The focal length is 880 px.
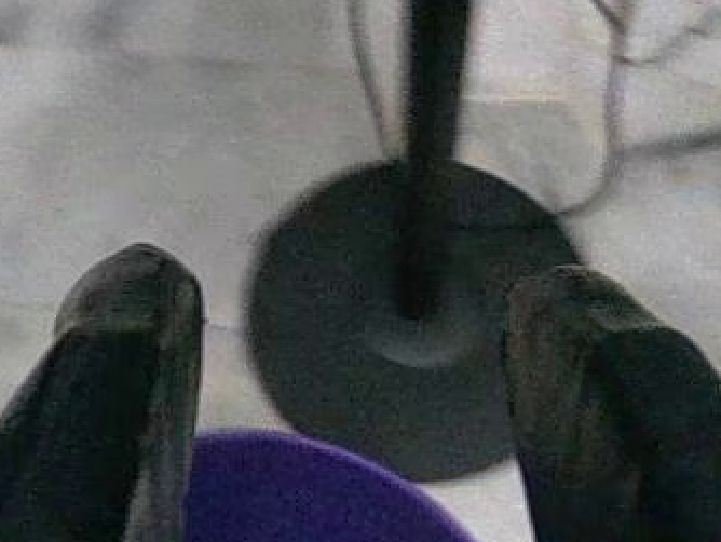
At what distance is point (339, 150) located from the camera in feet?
2.74

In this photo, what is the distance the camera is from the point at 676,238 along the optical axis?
2.632ft

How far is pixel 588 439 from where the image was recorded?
0.08 metres

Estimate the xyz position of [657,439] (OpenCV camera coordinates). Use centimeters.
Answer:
(2.2, 1.3, 6.8)

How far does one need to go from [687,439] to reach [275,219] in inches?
29.40

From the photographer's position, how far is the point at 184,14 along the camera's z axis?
35.67 inches

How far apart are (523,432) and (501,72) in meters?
0.81

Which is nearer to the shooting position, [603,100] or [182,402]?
[182,402]

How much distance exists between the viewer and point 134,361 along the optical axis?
7.0 centimetres

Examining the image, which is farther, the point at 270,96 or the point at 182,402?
the point at 270,96

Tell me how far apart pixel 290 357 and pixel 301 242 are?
10.7 centimetres

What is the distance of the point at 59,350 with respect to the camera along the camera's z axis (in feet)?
0.23

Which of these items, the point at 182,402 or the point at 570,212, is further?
the point at 570,212

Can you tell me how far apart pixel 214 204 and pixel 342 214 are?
12.4 cm

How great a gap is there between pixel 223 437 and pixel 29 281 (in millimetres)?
446

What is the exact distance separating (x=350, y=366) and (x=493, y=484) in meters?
0.14

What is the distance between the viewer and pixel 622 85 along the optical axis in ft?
2.84

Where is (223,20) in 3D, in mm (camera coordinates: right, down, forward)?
(-144, -260, 901)

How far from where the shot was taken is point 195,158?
83.5 centimetres

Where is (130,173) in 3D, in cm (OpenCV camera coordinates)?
(-22.2, -9.3, 82.9)

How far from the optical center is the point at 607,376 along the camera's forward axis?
0.246 ft
